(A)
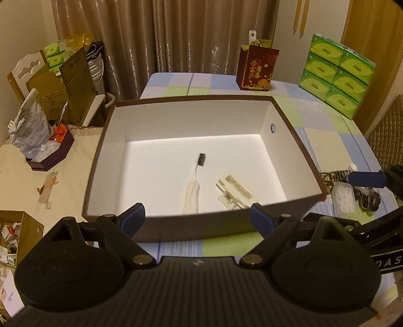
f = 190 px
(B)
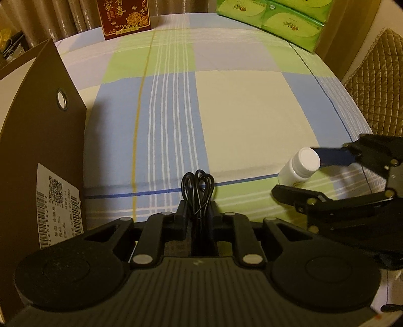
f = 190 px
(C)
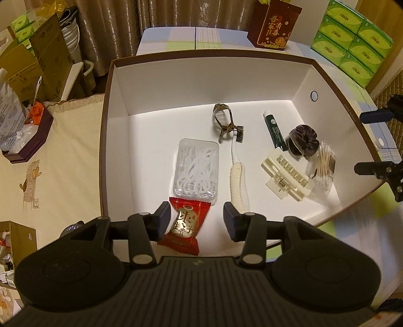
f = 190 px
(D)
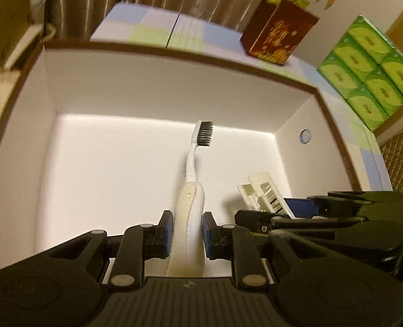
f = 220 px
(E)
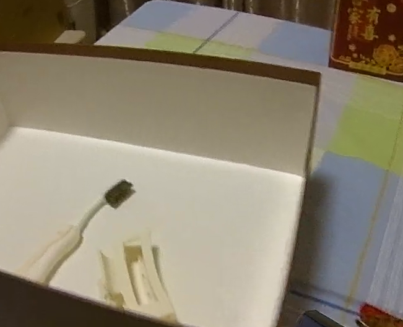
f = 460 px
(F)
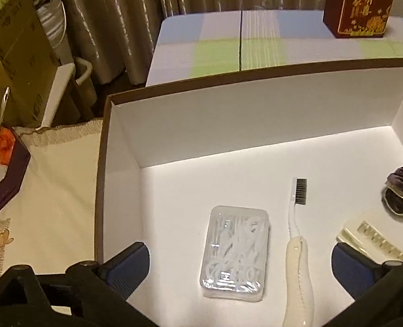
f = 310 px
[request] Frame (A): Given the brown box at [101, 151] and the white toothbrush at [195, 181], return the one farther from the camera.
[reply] The white toothbrush.
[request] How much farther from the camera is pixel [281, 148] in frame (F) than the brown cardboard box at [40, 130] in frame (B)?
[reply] 25.0 centimetres.
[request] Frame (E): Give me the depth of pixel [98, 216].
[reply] About 39.6 centimetres.
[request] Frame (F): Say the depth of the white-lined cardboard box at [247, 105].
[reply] About 29.8 centimetres.
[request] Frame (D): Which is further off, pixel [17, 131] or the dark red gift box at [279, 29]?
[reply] The dark red gift box at [279, 29].
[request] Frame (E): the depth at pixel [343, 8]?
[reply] About 51.7 centimetres.
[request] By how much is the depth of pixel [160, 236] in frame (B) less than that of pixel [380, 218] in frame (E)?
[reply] 31.5 centimetres.
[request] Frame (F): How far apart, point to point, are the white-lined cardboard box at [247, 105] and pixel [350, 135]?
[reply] About 14.8 centimetres.
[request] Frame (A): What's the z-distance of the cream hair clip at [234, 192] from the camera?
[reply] About 31.6 centimetres.
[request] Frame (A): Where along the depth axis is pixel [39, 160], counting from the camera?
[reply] About 63.2 centimetres.
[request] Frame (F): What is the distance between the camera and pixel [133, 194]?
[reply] About 30.1 centimetres.
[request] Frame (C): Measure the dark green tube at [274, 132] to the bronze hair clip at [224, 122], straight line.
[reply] About 8.8 centimetres.
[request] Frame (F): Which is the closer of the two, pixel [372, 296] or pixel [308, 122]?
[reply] Pixel [372, 296].
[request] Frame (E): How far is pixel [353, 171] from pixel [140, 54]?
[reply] About 23.0 centimetres.
